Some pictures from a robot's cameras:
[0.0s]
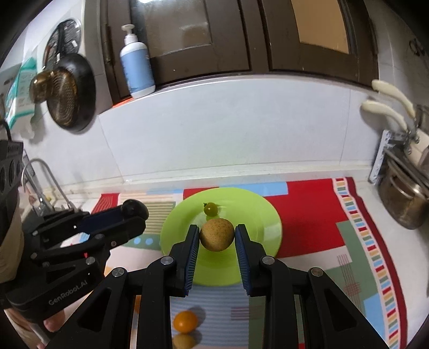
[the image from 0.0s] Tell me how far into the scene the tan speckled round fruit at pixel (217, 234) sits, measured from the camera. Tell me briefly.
About 4.3 in.
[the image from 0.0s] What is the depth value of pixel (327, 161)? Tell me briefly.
About 13.1 in from the camera.
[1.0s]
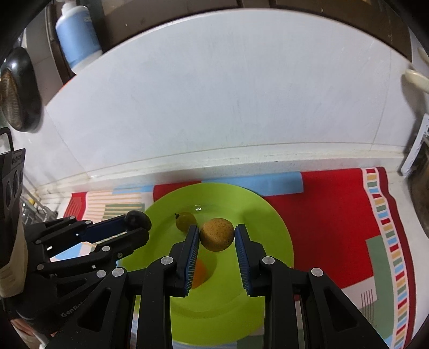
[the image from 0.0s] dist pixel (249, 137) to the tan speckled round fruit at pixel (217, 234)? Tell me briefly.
About 10.1 in, straight-line.
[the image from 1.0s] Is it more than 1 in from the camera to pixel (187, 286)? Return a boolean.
true
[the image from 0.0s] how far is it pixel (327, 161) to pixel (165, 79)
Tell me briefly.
About 16.8 in, straight-line.
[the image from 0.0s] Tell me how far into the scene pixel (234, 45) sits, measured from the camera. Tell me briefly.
Around 10.1 in.
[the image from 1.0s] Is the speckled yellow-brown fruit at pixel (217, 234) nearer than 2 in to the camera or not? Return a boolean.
false
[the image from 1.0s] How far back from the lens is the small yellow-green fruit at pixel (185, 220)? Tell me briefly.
Around 7.9 in.
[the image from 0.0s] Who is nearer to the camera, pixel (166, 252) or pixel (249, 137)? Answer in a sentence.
Pixel (166, 252) is in front.
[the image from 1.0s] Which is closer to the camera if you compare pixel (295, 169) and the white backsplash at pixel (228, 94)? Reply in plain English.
The white backsplash at pixel (228, 94), by the look of it.
